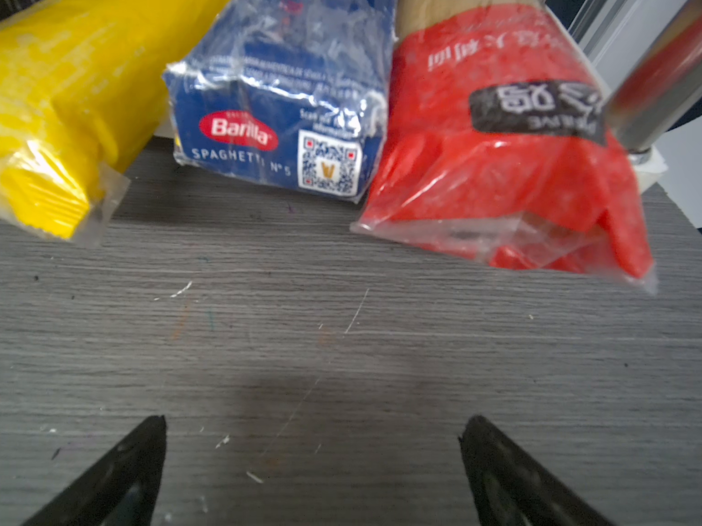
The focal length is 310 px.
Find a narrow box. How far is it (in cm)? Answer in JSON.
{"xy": [277, 122], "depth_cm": 9.0}
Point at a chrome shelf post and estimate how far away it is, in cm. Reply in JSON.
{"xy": [674, 66], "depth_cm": 11.2}
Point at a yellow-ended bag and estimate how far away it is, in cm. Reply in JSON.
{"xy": [32, 122], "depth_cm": 8.4}
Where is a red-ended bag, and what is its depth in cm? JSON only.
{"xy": [501, 160], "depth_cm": 7.6}
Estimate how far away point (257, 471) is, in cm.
12.0
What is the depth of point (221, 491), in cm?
11.6
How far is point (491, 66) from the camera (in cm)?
9.3
